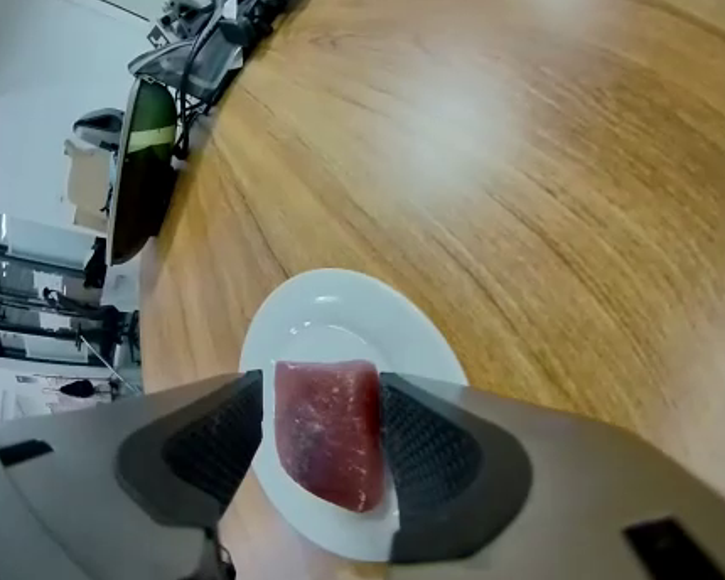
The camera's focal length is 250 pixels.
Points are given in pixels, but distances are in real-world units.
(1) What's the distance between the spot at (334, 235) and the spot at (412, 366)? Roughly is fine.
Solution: ~83 millimeters.
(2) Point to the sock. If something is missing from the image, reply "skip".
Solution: skip
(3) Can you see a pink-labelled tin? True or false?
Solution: False.
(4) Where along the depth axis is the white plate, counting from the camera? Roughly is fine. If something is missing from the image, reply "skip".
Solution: ~125 millimeters.
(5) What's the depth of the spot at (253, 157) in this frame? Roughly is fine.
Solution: ~214 millimeters.
